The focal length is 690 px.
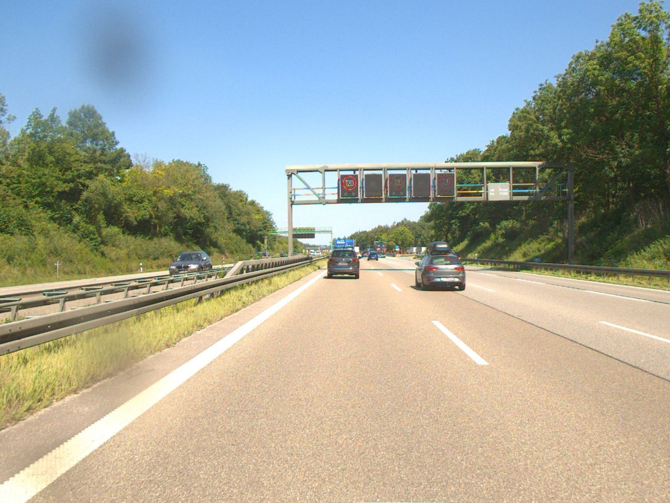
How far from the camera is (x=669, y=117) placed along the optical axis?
46132 mm

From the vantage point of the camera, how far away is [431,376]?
8353 mm

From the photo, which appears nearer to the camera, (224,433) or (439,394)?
(224,433)

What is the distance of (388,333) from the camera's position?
12.7 metres

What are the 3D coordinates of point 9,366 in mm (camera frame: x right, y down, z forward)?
(-3450, 1168, 7470)

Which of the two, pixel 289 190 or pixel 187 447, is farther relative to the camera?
pixel 289 190

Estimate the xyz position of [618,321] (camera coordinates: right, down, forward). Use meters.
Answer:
(6.16, 1.45, 14.65)

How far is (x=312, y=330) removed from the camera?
13.2 metres

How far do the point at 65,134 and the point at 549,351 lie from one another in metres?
72.9

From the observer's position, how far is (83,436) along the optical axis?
574cm

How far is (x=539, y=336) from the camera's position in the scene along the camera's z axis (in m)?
12.1

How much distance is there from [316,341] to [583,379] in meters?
4.85

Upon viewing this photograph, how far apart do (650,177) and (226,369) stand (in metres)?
51.2

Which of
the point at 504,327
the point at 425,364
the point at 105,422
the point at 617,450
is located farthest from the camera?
the point at 504,327

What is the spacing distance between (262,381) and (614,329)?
26.7ft

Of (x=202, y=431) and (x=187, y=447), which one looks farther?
(x=202, y=431)

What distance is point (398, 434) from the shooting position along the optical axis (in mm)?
5773

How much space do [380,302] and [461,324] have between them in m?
6.09

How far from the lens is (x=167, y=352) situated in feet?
34.1

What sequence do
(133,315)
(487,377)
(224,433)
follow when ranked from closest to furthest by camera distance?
(224,433) < (487,377) < (133,315)

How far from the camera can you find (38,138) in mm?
72901

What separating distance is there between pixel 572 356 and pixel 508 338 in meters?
2.15

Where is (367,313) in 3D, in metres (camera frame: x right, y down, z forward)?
(0.81, 1.45, 16.84)
